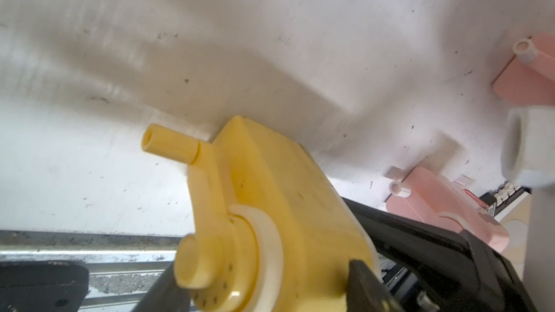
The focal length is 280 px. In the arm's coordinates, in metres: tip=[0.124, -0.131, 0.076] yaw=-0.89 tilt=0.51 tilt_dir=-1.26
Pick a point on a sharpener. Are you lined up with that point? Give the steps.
Sharpener: at (276, 213)
Where the gripper would land: (268, 274)
Gap right in the image ≈ 0.007 m
Gap up in the image ≈ 0.020 m
Image right, in the arm's axes = (cos(yaw), sin(yaw)) = (cos(-0.89), sin(-0.89)) = (0.629, -0.777)
Image up, in the arm's axes = (-sin(yaw), cos(yaw)) = (0.777, 0.629)
Move = gap right · image right + gap up · image up = 0.007 · (0.629, -0.777) + 0.020 · (0.777, 0.629) = (0.020, 0.007) m
Target = tip + move = (0.124, -0.131) + (0.020, 0.007) = (0.144, -0.124) m
Distance to move = √(0.020² + 0.007²) = 0.021 m
Lined up (within 0.02 m)? 0.021 ≥ 0.02, so no
